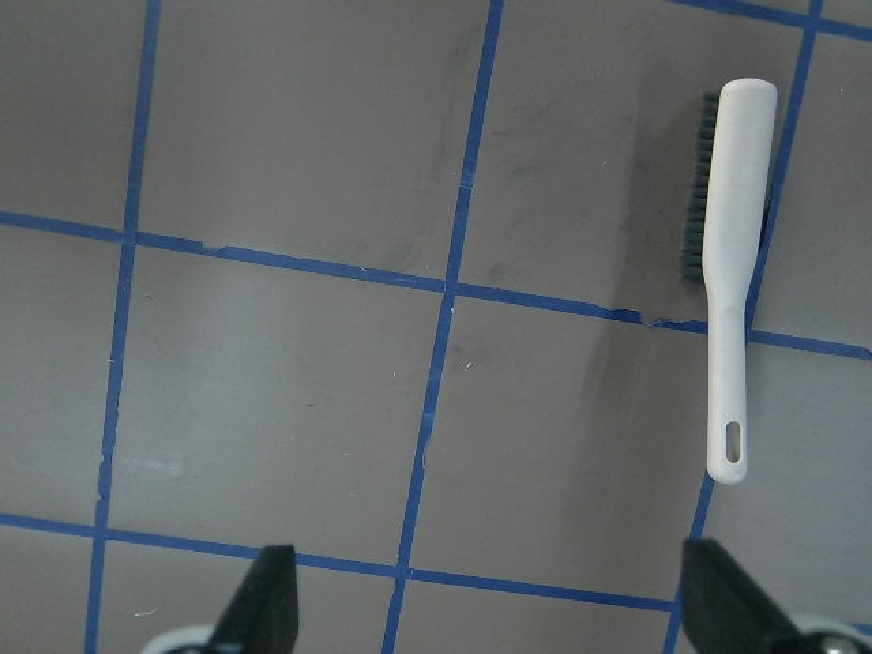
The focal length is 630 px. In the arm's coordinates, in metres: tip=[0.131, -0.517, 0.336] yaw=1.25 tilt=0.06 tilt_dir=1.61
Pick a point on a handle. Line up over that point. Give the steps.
Handle: pixel (728, 414)
Going straight down, the gripper lands at: (435, 367)
Error right in the image ≈ 0.201 m
Error up in the image ≈ -0.029 m
Image right, in the arm's axes = (cos(yaw), sin(yaw)) = (cos(1.25), sin(1.25)) = (0.315, 0.949)
Image up, in the arm's axes = (-sin(yaw), cos(yaw)) = (-0.949, 0.315)
Move = error right · image right + error up · image up = 0.201 · (0.315, 0.949) + (-0.029) · (-0.949, 0.315) = (0.091, 0.182) m
Target = tip + move = (0.131, -0.517) + (0.091, 0.182) = (0.222, -0.335) m
Length of the move = √(0.091² + 0.182²) = 0.203 m
Already lined up (within 0.02 m)? 0.203 ≥ 0.02, so no
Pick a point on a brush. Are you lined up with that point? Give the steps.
Brush: pixel (733, 143)
Going straight down, the gripper lands at: (435, 367)
Error right in the image ≈ 0.205 m
Error up in the image ≈ 0.158 m
Image right, in the arm's axes = (cos(yaw), sin(yaw)) = (cos(1.25), sin(1.25)) = (0.315, 0.949)
Image up, in the arm's axes = (-sin(yaw), cos(yaw)) = (-0.949, 0.315)
Move = error right · image right + error up · image up = 0.205 · (0.315, 0.949) + 0.158 · (-0.949, 0.315) = (-0.085, 0.244) m
Target = tip + move = (0.131, -0.517) + (-0.085, 0.244) = (0.046, -0.273) m
Length of the move = √((-0.085)² + 0.244²) = 0.258 m
Lined up (within 0.02 m)? 0.258 ≥ 0.02, so no
